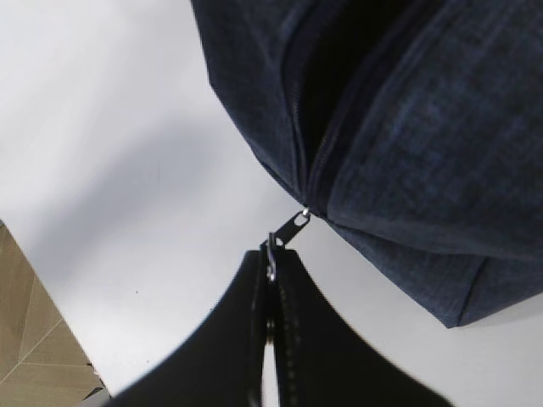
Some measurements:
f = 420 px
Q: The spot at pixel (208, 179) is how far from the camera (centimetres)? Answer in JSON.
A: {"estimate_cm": 27}
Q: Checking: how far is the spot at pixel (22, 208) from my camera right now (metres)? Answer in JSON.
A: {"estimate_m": 0.31}
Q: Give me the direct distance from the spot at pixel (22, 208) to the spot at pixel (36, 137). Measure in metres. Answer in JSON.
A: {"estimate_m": 0.06}
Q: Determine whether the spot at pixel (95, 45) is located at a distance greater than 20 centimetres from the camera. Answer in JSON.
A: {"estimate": true}
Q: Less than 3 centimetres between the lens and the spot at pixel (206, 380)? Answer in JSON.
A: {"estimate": false}
